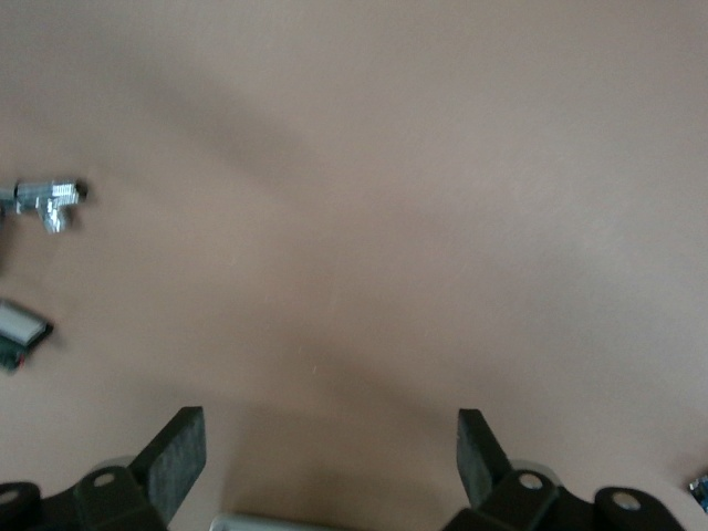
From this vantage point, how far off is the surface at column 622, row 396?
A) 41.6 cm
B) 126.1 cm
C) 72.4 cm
A) 41.6 cm
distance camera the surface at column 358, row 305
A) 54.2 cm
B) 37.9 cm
B) 37.9 cm
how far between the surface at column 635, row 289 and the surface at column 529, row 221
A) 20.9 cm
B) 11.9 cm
B) 11.9 cm
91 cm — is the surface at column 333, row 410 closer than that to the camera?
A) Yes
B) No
A) Yes
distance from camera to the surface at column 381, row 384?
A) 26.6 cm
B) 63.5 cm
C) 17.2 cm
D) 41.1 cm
D) 41.1 cm
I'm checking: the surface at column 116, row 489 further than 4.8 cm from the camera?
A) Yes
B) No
A) Yes
